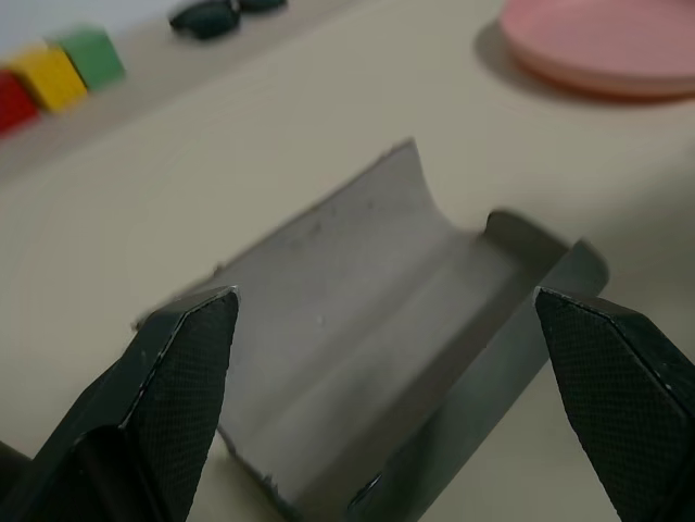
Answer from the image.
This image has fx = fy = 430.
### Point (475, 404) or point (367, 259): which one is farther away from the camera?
Point (367, 259).

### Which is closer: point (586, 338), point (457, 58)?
Point (586, 338).

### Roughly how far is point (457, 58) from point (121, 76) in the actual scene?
31.5 centimeters.

